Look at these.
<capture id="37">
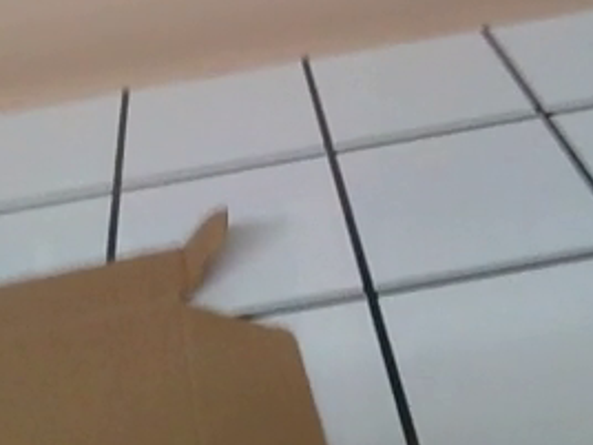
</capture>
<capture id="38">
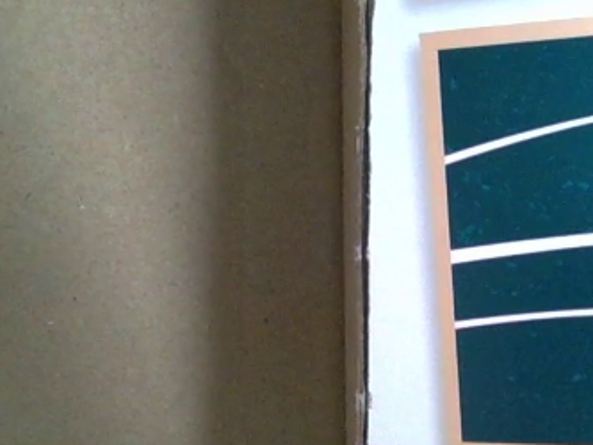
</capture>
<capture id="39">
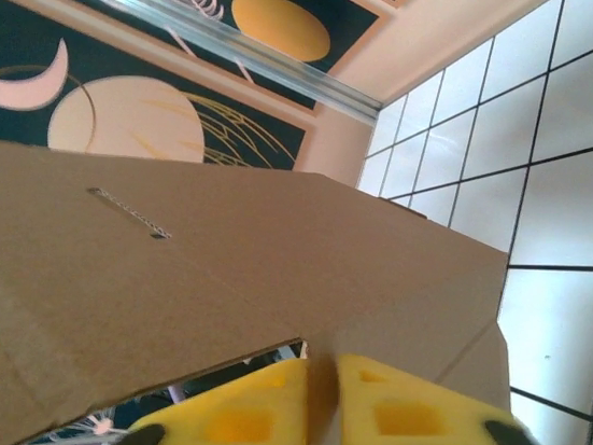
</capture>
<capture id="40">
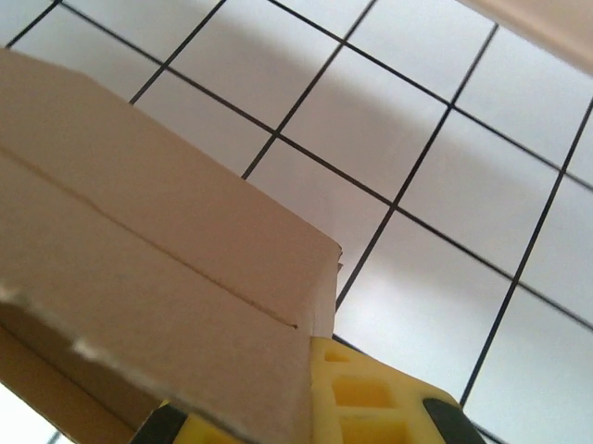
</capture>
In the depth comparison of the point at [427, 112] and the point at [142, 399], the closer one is the point at [142, 399].
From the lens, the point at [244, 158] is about 261 mm away.
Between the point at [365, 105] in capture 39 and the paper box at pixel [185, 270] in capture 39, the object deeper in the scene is the point at [365, 105] in capture 39.
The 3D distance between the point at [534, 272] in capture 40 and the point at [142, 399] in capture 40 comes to 270 mm.
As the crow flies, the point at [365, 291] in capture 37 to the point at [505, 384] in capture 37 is 65 mm.
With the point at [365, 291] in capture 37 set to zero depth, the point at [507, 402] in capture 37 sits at -49 mm.
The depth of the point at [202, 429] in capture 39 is 64 mm.
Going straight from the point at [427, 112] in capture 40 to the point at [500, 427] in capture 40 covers 225 mm.
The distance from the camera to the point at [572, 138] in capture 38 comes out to 450 mm.
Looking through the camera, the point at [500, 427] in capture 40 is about 230 mm away.
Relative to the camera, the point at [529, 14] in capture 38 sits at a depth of 432 mm.
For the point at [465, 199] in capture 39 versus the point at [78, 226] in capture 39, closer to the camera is the point at [78, 226] in capture 39.
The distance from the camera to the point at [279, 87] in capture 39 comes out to 832 mm.
